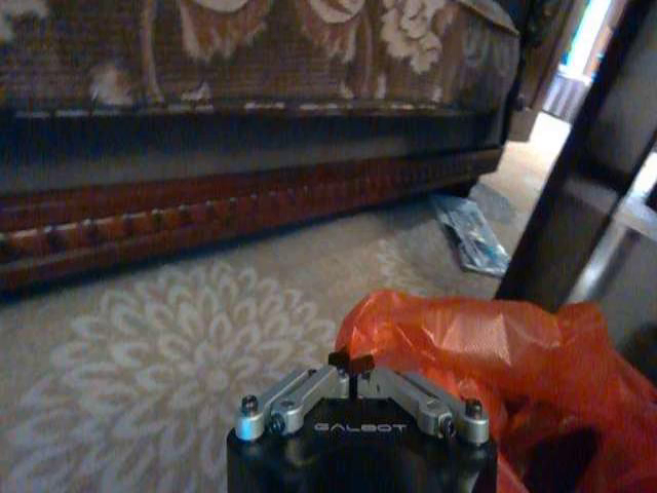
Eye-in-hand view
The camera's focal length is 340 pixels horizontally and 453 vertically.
Is distance camera to the point at <520, 158> smaller than 1000 mm? (Y/N)
=> N
Which of the point at <428, 89> and the point at <503, 161> is at the front, depth-wise?
=> the point at <428, 89>
For the point at <294, 230> and the point at <259, 167>, which is farther from the camera?
=> the point at <294, 230>
